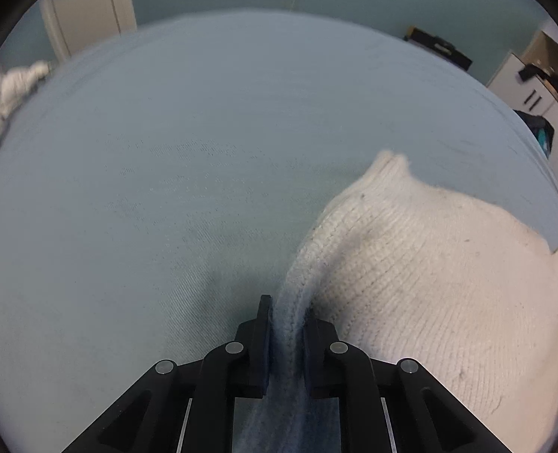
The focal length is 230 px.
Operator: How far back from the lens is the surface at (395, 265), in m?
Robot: 0.115 metres
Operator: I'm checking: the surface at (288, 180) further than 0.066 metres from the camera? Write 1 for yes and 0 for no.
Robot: 1
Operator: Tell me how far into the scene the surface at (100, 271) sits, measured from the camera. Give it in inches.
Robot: 4.2 inches
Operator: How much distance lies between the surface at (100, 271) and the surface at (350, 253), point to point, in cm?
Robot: 14.7 centimetres
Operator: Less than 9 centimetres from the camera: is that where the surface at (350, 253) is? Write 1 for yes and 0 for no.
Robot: 0
